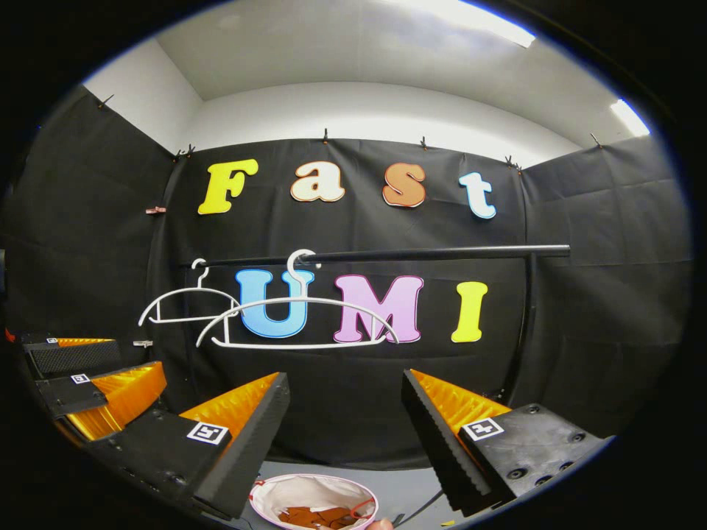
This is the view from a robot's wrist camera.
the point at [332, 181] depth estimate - 0.990 metres
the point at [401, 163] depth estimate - 1.027 metres
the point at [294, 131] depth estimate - 1.152 metres
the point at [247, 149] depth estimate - 0.966 metres
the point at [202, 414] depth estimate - 0.071 metres
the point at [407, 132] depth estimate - 1.197 metres
